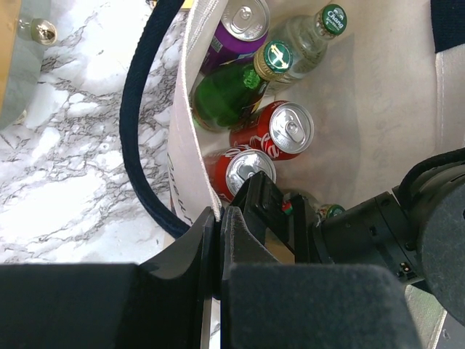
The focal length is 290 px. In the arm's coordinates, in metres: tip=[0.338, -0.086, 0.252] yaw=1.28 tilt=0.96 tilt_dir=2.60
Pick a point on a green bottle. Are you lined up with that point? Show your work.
Green bottle: pixel (228, 94)
Spot straight below the gripper: (168, 199)
Gap right in the picture ≈ 0.041 m
Gap up in the picture ≈ 0.103 m
Picture right, in the arm's axes = (cos(yaw), sin(yaw)) = (cos(1.28), sin(1.28)) = (0.287, 0.958)
Picture up, in the arm's axes = (-sin(yaw), cos(yaw)) = (-0.958, 0.287)
Move = gap right * picture right + gap up * picture up = 0.041 * (0.287, 0.958) + 0.103 * (-0.958, 0.287) = (-0.087, 0.069) m
Goal = tip + move = (0.338, -0.086) + (-0.087, 0.069) = (0.251, -0.017) m
Length of the move = sqrt((-0.087)^2 + 0.069^2) = 0.111 m
Lined up (within 0.02 m)? 0.111 >= 0.02, so no
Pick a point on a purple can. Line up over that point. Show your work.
Purple can: pixel (241, 32)
Spot straight below the gripper: (168, 199)
Gap right in the picture ≈ 0.056 m
Gap up in the picture ≈ 0.169 m
Picture right, in the arm's axes = (cos(yaw), sin(yaw)) = (cos(1.28), sin(1.28)) = (0.287, 0.958)
Picture up, in the arm's axes = (-sin(yaw), cos(yaw)) = (-0.958, 0.287)
Move = gap right * picture right + gap up * picture up = 0.056 * (0.287, 0.958) + 0.169 * (-0.958, 0.287) = (-0.146, 0.102) m
Goal = tip + move = (0.338, -0.086) + (-0.146, 0.102) = (0.192, 0.016) m
Length of the move = sqrt((-0.146)^2 + 0.102^2) = 0.178 m
Lined up to begin with (within 0.02 m)? 0.178 >= 0.02, so no
